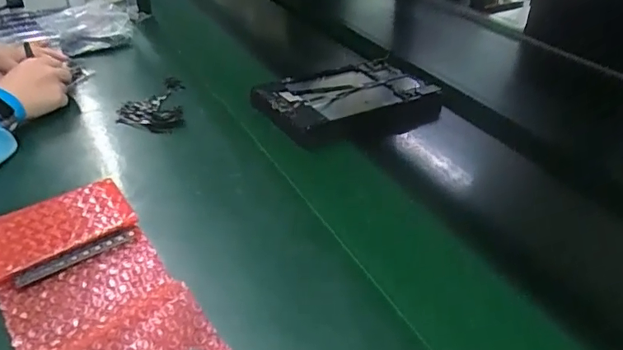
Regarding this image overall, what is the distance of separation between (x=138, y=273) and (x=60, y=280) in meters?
0.06

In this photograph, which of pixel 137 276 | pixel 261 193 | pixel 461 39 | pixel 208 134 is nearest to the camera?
pixel 137 276

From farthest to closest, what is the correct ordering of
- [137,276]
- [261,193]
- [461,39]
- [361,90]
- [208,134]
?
[461,39], [361,90], [208,134], [261,193], [137,276]

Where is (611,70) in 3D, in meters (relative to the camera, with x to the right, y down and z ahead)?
(0.487, -0.170, 0.770)

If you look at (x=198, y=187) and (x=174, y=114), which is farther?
(x=174, y=114)

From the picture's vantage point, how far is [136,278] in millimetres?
409

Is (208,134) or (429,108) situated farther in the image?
(429,108)

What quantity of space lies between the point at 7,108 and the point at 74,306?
0.30 metres

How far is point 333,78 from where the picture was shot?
709 mm

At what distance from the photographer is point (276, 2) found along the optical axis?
3.915 ft

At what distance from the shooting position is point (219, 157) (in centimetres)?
57.1

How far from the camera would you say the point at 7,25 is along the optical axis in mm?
937

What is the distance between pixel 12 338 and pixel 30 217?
0.412 ft

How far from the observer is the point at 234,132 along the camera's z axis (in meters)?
0.61

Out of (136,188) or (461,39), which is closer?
(136,188)

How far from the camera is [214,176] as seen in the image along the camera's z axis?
1.784ft

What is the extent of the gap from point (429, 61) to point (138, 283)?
1.05 metres

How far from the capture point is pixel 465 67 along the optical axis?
4.253 ft

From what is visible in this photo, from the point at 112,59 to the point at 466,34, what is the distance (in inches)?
32.47

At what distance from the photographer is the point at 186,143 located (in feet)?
1.96

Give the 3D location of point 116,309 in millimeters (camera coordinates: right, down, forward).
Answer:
(-152, 105, 385)

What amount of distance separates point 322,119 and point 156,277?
0.932 feet

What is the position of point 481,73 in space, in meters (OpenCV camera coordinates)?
(0.467, -0.279, 1.316)
